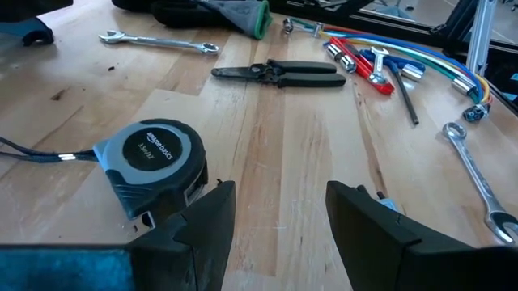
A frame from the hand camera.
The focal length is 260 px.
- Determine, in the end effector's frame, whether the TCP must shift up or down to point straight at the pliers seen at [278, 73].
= up
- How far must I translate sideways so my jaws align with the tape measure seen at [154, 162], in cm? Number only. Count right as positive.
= -7.1
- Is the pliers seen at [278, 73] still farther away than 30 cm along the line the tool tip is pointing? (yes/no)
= no
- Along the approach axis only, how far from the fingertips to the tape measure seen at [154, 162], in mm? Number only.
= 42
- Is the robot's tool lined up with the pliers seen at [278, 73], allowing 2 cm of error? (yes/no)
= no
